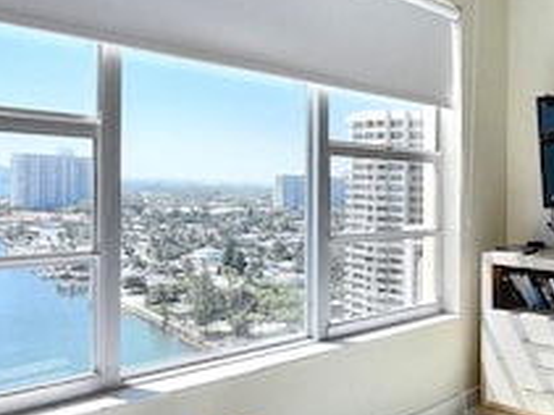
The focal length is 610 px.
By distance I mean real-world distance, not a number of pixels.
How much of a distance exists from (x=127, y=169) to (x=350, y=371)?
4.24 ft

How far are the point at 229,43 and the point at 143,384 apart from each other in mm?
1211

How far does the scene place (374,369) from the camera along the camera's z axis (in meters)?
2.77

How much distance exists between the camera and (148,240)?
7.17ft

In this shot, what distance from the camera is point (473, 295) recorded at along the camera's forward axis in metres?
3.30

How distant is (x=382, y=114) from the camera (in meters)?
2.96

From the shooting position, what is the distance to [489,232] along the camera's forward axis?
3.36 m

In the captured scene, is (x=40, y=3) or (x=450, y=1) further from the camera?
(x=450, y=1)

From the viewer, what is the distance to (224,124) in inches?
94.1

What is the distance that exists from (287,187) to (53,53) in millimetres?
1073

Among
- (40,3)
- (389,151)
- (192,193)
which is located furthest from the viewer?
(389,151)

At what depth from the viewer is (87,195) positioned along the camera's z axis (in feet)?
6.70

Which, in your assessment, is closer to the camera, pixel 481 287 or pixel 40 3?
pixel 40 3

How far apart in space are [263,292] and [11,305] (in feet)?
3.16

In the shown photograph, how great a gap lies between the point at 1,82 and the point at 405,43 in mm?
1800

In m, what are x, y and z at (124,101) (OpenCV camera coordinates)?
(-0.49, -0.36, 2.08)

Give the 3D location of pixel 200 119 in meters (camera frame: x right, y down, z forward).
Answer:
(-0.26, -0.33, 2.31)

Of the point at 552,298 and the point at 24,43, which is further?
the point at 552,298

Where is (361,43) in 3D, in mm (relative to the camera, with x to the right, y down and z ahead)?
(390, -738, 2668)

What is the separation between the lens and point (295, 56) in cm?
242

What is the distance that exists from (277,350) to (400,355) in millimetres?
661

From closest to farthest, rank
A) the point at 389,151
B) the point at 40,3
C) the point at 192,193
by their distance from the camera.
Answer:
the point at 40,3 → the point at 192,193 → the point at 389,151

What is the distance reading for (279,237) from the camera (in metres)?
2.60
